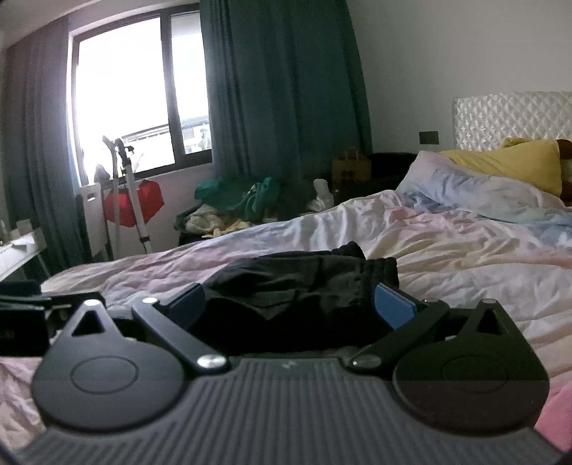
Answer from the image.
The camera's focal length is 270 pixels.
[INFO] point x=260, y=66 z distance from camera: 1.759 m
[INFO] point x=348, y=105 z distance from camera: 2.084 m
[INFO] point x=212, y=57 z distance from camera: 1.630 m
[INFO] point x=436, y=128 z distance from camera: 1.492 m
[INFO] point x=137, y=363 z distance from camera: 0.049 m
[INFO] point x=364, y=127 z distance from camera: 2.182 m
